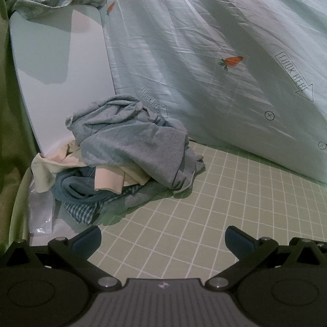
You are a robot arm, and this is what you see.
Input: Ranking the green gridded mat at column 201, row 216 and the white board at column 63, row 66 by distance from the camera, which comes out farther?
[a] the white board [b] the green gridded mat
Output: [a] the white board
Input: How far is the blue checked cloth at column 80, row 210 from me, looking through this camera?
[a] 35.1cm [b] 61.8cm
Output: [a] 35.1cm
Input: Is it the case that the point at column 149, row 273 is closer to the camera than the grey-blue garment at column 133, row 136?
[a] No [b] Yes
Output: [b] Yes
Input: Measure the straight-line distance from the grey-blue garment at column 133, row 136 to the pale quilt at column 239, row 75.
[a] 48.9cm [b] 32.5cm
Output: [b] 32.5cm
Input: In this picture, how far from the camera is the pale quilt at column 239, row 75?
[a] 43.6cm [b] 89.6cm
Output: [a] 43.6cm
Input: What is the distance between the camera and the point at column 241, row 104?
[a] 13.0cm [b] 25.0cm [c] 48.0cm [d] 6.7cm
Output: [c] 48.0cm
Input: Give me the range from the camera to the point at column 165, row 206.
[a] 41.1cm [b] 83.5cm [c] 58.6cm
Output: [a] 41.1cm
